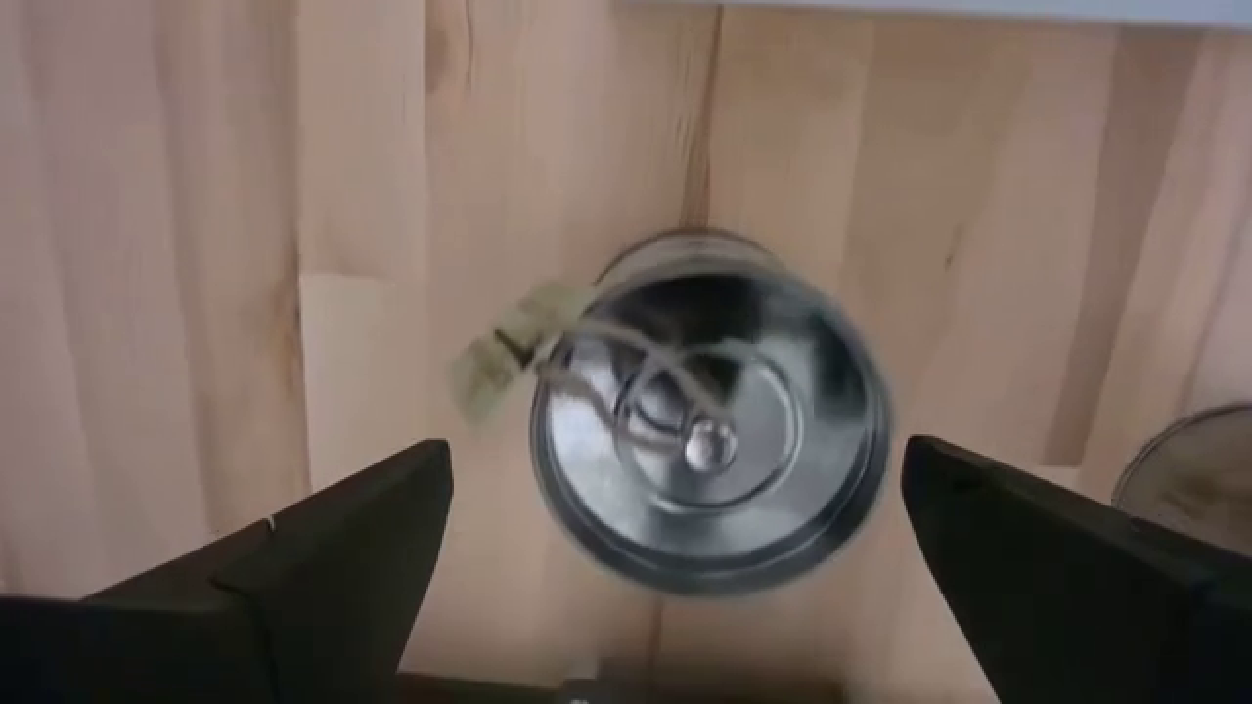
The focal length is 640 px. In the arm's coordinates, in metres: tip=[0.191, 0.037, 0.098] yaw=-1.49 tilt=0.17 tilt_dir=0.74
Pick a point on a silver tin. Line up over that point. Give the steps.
Silver tin: pixel (709, 460)
Where the gripper would land: (685, 426)
Error right in the picture ≈ 0.005 m
Error up in the picture ≈ -0.007 m
Picture right, in the arm's axes = (cos(yaw), sin(yaw)) = (cos(-1.49), sin(-1.49)) = (0.081, -0.997)
Picture up, in the arm's axes = (-sin(yaw), cos(yaw)) = (0.997, 0.081)
Move = error right · picture right + error up · picture up = 0.005 · (0.081, -0.997) + (-0.007) · (0.997, 0.081) = (-0.007, -0.006) m
New position = tip + move = (0.191, 0.037) + (-0.007, -0.006) = (0.184, 0.031) m
Distance to move = √((-0.007)² + (-0.006)²) = 0.009 m
Lined up before moving (within 0.02 m)? 0.009 < 0.02, so yes
